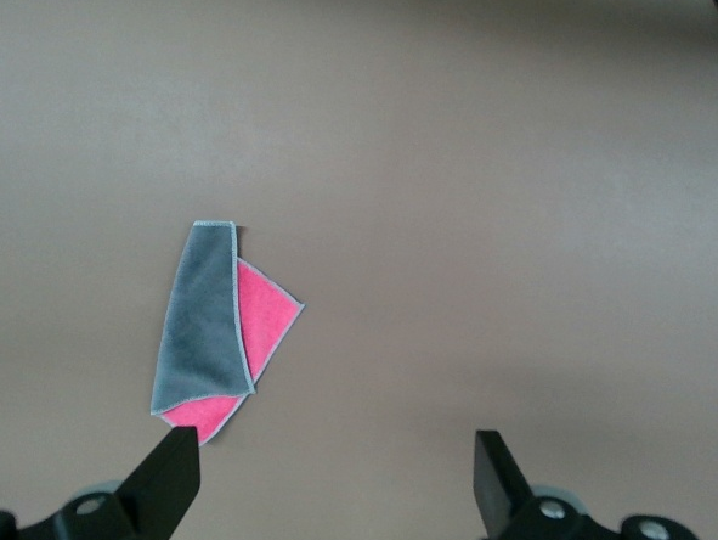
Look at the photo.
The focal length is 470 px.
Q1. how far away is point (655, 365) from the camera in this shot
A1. approximately 0.589 m

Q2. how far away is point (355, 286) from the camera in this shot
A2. approximately 0.598 m

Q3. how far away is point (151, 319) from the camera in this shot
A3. approximately 0.612 m

